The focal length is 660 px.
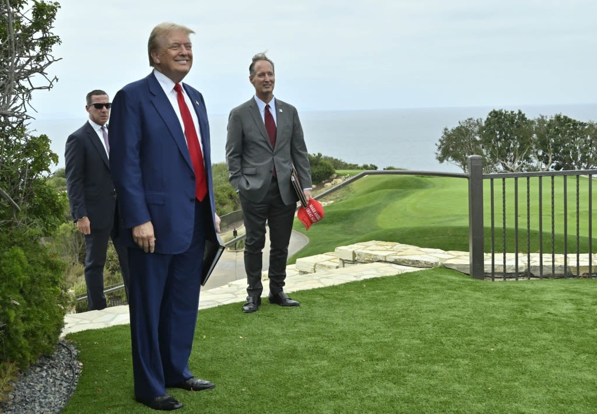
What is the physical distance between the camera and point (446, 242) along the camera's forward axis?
310 inches

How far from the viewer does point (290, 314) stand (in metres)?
4.84

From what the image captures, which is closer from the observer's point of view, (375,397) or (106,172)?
(375,397)

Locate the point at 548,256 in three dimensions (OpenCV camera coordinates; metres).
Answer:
(2.75, 0.54, 7.24)

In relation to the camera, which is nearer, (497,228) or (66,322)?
(66,322)

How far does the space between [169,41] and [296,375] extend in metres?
1.84

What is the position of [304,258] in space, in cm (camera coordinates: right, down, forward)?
(7, 66, 850)

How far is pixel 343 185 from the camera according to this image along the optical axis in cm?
661

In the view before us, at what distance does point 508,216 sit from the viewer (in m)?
10.3

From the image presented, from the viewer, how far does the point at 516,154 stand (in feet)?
114

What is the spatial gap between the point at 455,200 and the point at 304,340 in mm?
7786

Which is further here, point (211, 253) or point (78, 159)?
point (78, 159)

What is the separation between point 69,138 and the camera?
512 centimetres

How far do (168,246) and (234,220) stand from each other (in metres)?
4.62

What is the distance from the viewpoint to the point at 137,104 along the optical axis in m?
2.92

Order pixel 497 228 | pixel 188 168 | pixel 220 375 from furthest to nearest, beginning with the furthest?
pixel 497 228 → pixel 220 375 → pixel 188 168

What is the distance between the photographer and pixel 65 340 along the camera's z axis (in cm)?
412

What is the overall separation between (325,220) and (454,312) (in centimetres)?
629

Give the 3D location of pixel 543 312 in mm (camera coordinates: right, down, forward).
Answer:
(1747, 754, 4691)

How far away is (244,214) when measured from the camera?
4.89 m

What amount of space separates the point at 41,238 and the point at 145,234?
1.27 metres

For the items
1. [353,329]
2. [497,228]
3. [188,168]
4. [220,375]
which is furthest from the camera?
[497,228]

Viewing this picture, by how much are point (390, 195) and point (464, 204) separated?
1.90 meters
